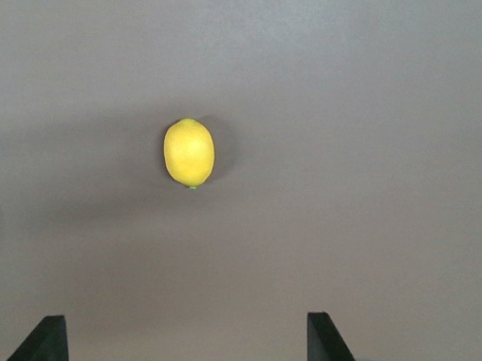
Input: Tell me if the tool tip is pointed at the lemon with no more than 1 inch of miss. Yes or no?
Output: No.
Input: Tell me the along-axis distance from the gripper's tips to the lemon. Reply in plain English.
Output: About 13.8 inches along the axis.
